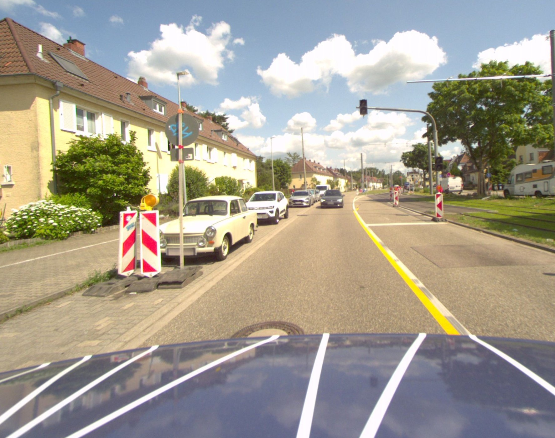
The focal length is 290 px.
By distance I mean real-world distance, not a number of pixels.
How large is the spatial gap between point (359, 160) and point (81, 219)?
63180 mm

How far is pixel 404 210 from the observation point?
60.5ft

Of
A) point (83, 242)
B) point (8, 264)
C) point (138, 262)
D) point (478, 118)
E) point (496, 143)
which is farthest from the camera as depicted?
point (496, 143)

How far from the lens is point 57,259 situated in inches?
331

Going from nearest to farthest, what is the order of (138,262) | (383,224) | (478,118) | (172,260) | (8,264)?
1. (138,262)
2. (172,260)
3. (8,264)
4. (383,224)
5. (478,118)

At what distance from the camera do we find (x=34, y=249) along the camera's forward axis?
10057 millimetres

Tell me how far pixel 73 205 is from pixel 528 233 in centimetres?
1627

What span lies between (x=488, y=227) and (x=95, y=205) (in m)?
15.5

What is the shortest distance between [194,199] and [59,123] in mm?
8051

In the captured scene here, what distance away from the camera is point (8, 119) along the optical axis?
13.2m

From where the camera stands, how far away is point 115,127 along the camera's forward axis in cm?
1671

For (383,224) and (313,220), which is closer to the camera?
(383,224)

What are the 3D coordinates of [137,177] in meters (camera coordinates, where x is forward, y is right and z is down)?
(13.80, -6.00, -1.93)

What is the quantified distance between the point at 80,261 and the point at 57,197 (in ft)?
25.2

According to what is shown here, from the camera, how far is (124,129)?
1753 centimetres

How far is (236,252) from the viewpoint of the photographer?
27.3 ft

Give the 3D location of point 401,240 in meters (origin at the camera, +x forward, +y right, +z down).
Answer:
(8.44, 3.90, 0.69)

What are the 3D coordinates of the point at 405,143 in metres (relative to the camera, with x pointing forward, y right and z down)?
(35.84, 17.74, -10.26)

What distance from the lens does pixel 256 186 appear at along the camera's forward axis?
39158 mm

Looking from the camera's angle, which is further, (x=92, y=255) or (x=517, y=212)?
(x=517, y=212)

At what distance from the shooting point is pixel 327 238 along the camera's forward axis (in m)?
9.39

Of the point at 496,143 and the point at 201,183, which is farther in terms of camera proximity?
the point at 496,143

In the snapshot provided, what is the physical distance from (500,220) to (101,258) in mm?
14583
